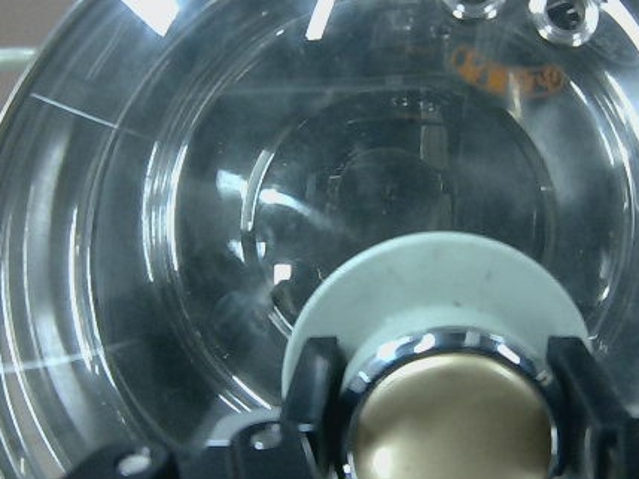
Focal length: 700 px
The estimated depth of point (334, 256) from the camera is 25.8 centimetres.
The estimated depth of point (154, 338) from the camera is 23.7 centimetres.
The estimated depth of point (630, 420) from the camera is 11.2 centimetres.
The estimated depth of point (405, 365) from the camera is 12.7 centimetres.
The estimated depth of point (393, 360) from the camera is 12.8 centimetres.
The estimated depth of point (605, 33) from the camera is 18.7 centimetres.
